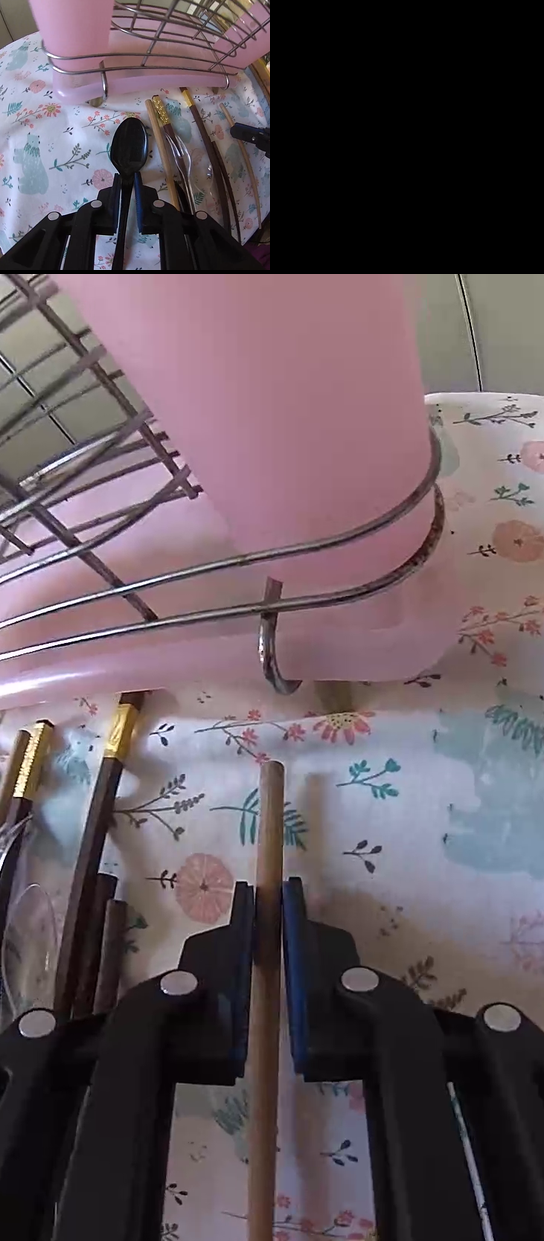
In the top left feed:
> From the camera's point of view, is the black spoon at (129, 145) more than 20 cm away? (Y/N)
N
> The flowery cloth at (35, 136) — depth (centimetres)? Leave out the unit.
12.0
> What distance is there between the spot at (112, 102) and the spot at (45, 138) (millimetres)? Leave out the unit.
80
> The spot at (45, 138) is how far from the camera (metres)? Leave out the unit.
0.122
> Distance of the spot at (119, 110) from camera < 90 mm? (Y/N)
N
